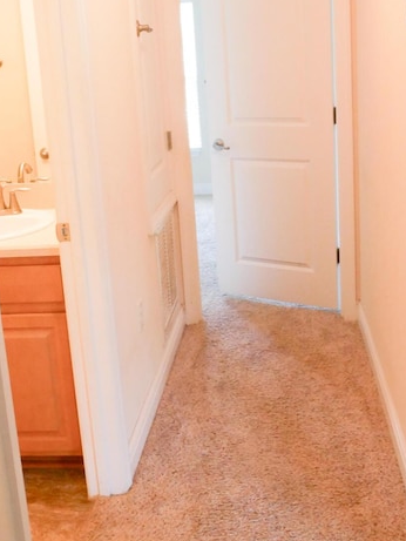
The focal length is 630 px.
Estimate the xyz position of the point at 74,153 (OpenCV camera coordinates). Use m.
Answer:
(-0.37, -0.34, 1.80)

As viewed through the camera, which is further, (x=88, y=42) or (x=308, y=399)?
(x=308, y=399)

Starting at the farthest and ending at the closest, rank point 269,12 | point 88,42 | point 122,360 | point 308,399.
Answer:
point 269,12 > point 308,399 > point 122,360 > point 88,42

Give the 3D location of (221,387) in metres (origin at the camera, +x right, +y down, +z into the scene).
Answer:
(0.08, 0.50, 2.83)

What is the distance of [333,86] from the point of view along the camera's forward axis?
10.2ft

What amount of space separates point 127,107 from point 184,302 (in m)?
1.41

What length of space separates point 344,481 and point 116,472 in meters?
0.75

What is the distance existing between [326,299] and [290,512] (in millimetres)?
1633

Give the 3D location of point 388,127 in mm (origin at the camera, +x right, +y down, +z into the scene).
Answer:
(664, -511, 2198)

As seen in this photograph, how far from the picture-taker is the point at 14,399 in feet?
7.05

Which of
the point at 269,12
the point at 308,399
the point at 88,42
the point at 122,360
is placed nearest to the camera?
the point at 88,42

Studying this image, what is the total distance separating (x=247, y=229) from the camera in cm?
366

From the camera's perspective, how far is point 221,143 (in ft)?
11.7

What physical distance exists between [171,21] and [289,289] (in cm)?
159

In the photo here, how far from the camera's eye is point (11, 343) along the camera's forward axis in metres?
2.08

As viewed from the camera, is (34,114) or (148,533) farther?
(34,114)

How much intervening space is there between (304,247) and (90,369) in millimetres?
1773

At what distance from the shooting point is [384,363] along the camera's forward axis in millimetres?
2588

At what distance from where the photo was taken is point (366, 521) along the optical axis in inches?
77.7

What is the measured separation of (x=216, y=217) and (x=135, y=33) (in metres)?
1.51

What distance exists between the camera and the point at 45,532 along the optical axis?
2.05 m

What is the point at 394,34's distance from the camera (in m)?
1.98

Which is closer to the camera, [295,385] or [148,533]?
[148,533]
